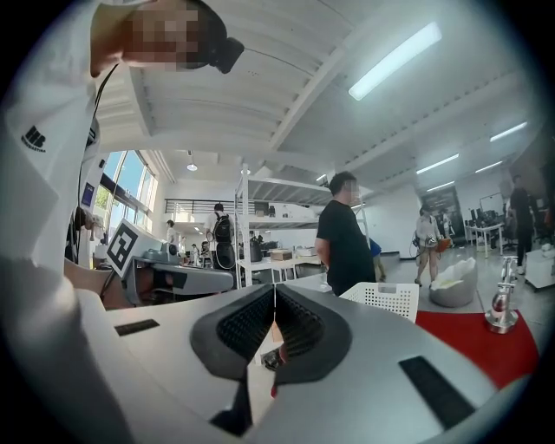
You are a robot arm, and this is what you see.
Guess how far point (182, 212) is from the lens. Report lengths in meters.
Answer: 6.614 meters
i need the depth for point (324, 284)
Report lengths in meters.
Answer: 1.538 meters
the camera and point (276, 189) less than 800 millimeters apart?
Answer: No
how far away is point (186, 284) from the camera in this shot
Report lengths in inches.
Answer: 5.0 inches
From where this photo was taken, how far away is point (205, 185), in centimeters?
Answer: 723.1 centimeters
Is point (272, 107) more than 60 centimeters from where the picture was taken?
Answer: Yes
